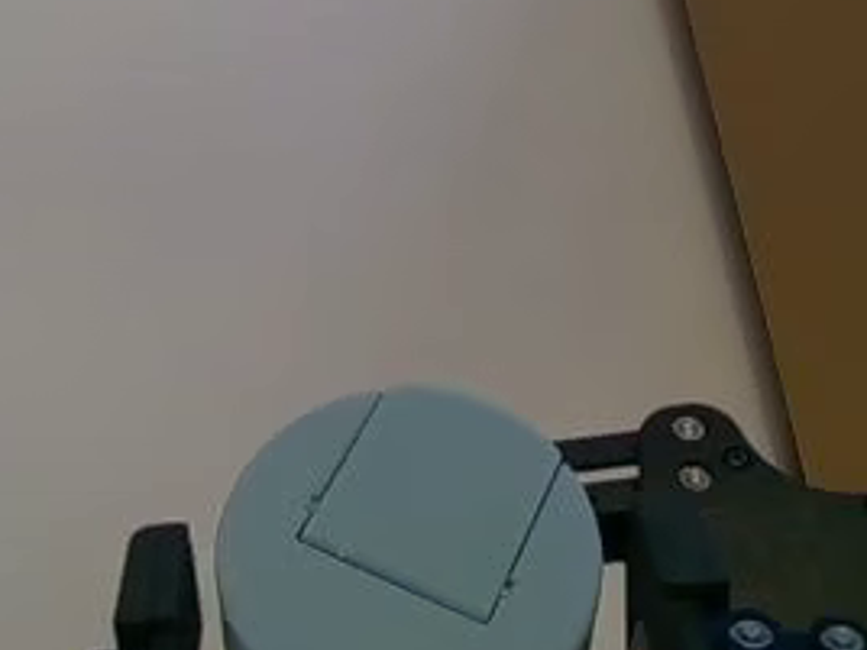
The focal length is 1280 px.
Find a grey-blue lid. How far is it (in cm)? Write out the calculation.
Location: (406, 541)
Opposite edges: (221, 593), (596, 593)
Span in pixels = 596 - 221 = 375 px
True span ≈ 5.0 cm
Distance from the camera = focal length · true span / span in pixels = 1280 · 5.0 / 375 = 17.1 cm
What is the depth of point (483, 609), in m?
0.164
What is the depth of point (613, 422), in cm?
81.3
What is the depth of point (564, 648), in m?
0.165
